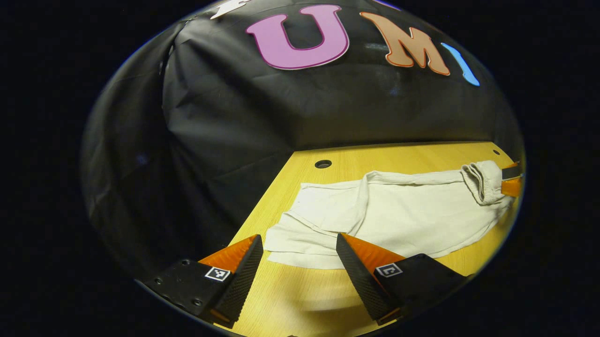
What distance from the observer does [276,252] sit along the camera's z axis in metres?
0.19

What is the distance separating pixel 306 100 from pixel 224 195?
1.732ft

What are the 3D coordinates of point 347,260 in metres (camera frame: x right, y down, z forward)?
(0.040, 0.086, 0.101)

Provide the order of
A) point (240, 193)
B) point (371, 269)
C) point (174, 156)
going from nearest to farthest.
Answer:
1. point (371, 269)
2. point (174, 156)
3. point (240, 193)

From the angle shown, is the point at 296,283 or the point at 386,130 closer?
the point at 296,283

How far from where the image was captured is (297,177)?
40.3cm

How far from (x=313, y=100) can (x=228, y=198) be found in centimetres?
54.7

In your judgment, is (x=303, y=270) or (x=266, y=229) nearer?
(x=303, y=270)

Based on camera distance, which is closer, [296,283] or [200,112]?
[296,283]

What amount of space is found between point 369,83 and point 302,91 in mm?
201

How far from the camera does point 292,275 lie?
0.490 feet

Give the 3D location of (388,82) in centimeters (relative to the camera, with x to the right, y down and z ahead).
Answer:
(26.0, -29.5, 30.3)

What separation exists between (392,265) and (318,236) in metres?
0.14

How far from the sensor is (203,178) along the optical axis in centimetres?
52.7

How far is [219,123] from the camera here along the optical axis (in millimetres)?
438

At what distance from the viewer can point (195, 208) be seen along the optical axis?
1.504ft

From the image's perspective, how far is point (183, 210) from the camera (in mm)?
408

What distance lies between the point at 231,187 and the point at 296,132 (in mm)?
359

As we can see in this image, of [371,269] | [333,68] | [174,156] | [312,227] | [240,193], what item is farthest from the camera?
[240,193]

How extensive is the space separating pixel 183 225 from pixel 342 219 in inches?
21.47

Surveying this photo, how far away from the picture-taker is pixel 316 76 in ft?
1.12

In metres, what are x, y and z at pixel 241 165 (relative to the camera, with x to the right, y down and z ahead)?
(-0.220, -0.026, 0.535)

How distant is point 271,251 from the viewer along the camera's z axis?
0.628 feet
